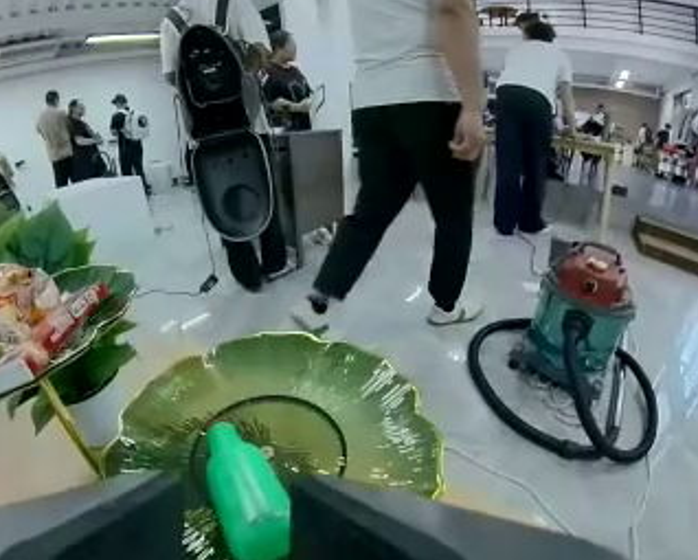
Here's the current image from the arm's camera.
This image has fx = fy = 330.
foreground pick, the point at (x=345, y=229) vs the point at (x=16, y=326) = The point at (x=16, y=326).
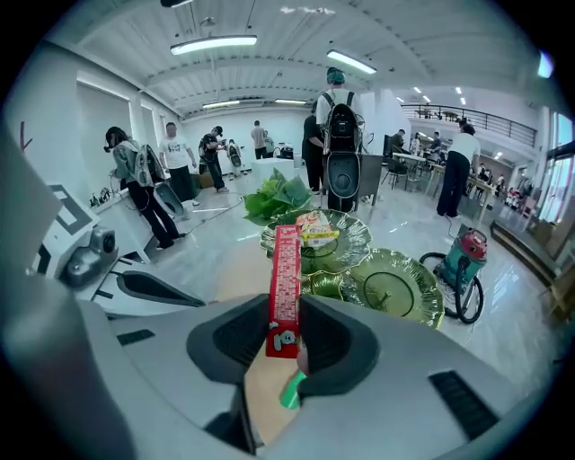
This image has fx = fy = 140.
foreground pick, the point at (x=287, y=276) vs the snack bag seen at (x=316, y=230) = The point at (x=287, y=276).
